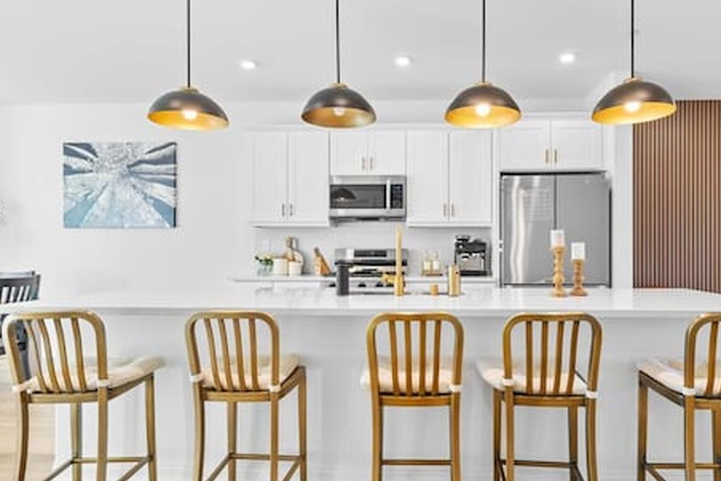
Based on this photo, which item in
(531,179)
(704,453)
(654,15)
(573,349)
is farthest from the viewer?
(531,179)

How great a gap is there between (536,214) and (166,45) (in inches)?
127

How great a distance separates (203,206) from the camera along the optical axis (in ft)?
17.6

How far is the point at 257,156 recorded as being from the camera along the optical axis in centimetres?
494

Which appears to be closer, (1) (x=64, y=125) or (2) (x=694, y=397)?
(2) (x=694, y=397)

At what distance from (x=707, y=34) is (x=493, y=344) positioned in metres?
2.84

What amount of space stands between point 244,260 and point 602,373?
150 inches

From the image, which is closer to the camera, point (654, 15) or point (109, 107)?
point (654, 15)

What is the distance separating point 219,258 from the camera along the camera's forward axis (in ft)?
17.5

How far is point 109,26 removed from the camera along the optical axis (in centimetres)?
374

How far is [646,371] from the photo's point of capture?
78.7 inches

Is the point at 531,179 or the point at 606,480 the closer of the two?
the point at 606,480

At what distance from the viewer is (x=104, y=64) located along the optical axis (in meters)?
4.44

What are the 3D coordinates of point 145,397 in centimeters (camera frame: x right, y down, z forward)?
(-98, 74, 242)

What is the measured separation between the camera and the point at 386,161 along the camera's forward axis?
188 inches

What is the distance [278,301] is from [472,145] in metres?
2.94

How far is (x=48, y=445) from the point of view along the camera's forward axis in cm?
308

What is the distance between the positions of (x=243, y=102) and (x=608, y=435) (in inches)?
178

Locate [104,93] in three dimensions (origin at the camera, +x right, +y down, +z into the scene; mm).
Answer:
(-2394, -1382, 5170)

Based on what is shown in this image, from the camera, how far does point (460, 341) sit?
1.77m

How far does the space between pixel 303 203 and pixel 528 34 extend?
2.45m

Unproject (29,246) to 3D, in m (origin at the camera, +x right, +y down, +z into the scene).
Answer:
(-3.37, 0.08, 5.60)

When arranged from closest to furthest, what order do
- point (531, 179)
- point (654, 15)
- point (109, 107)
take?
point (654, 15), point (531, 179), point (109, 107)
